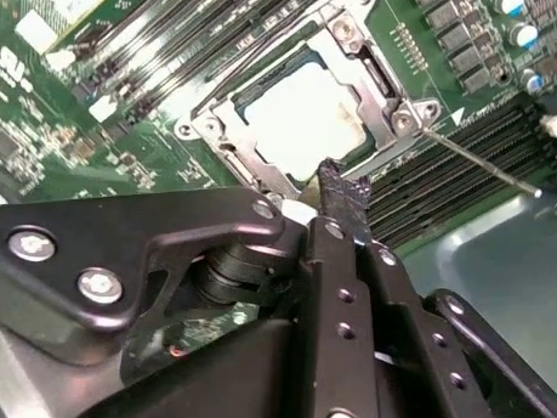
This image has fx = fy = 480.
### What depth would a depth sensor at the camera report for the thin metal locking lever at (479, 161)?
0.219 m

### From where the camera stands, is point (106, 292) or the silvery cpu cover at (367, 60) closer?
point (106, 292)

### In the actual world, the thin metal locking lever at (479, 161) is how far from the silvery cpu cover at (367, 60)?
0.071 m

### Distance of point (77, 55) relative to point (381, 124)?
0.125 m

